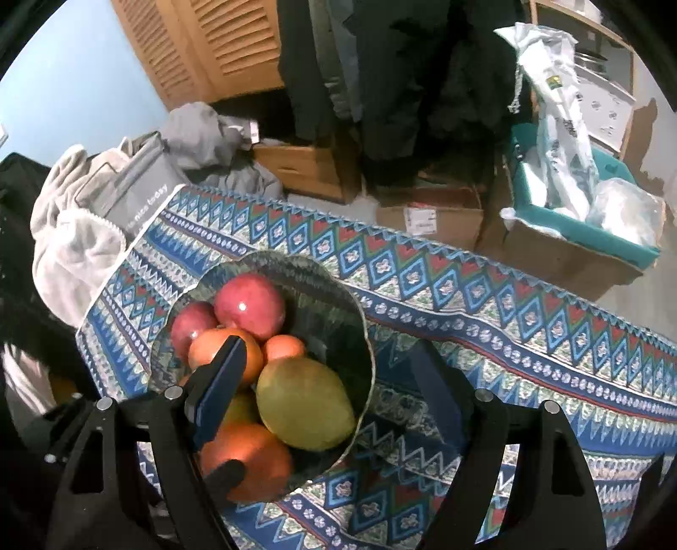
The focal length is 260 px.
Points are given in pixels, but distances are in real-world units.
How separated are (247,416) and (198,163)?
716 mm

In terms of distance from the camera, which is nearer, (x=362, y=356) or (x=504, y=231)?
(x=362, y=356)

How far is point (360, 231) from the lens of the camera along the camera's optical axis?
290 mm

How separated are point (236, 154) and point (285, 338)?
30.74 inches

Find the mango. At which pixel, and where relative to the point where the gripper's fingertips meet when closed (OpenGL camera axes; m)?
(305, 408), offset (-0.015, -0.047, -0.018)

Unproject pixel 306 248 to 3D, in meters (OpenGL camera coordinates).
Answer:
(-0.024, 0.029, -0.306)

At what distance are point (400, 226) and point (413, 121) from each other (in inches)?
10.70

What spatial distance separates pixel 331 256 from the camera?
0.292 meters

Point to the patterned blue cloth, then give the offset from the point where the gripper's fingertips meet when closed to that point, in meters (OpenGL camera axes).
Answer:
[507, 321], offset (0.157, -0.006, -0.059)

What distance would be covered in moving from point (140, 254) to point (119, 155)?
27.3 centimetres

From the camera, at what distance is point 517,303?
196mm

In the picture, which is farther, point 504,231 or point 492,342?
point 504,231

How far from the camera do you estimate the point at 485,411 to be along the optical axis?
62mm

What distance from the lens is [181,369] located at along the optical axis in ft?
0.821

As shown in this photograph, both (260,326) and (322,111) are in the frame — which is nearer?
(260,326)

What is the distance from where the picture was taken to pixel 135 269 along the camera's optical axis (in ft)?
1.227

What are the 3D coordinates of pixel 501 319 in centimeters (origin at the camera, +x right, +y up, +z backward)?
(15.0, -3.9, -18.7)

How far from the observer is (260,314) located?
0.741 ft

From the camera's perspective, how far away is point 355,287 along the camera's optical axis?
0.269 meters
